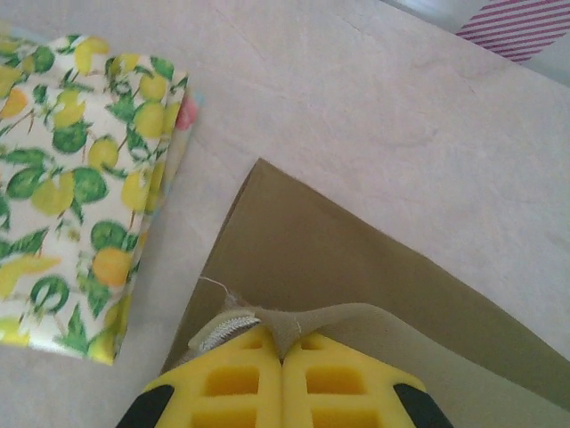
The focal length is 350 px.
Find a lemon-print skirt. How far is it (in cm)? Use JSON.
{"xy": [95, 124], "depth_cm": 20.1}
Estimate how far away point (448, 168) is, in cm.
33.4
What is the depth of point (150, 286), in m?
0.255
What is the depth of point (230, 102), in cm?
29.6
